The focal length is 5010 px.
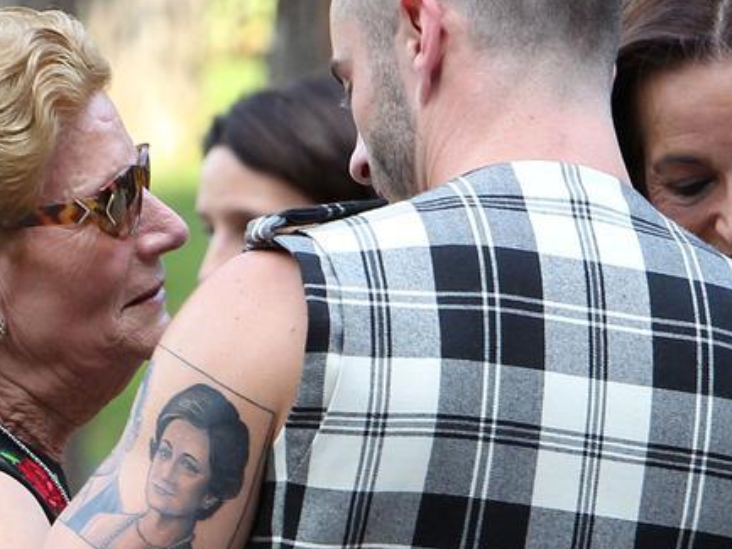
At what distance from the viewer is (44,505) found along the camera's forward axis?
520 cm

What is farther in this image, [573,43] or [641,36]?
[641,36]

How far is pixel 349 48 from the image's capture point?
202 inches

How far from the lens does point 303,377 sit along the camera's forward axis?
4457 mm

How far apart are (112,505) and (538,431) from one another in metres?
0.39

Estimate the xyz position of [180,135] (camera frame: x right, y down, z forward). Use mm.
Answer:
(-1389, -1035, 37534)

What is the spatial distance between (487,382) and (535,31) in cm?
58

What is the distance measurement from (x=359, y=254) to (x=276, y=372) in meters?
0.16

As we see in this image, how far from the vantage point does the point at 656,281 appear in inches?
186

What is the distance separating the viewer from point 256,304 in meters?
4.52

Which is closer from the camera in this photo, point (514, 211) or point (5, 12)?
point (514, 211)

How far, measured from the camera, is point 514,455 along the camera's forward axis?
455cm

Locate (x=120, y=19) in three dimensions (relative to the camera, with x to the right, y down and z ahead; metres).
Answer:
(-1.83, -1.90, 37.53)

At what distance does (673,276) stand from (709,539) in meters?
0.25

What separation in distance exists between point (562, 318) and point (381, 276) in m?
0.18

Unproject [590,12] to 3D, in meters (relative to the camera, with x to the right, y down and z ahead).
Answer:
(0.23, -0.26, 5.07)

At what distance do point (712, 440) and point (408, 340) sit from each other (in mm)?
370

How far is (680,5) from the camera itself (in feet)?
21.0

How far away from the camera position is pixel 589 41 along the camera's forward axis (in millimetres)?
5049

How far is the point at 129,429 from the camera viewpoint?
4.63m

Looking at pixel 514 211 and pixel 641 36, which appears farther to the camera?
pixel 641 36
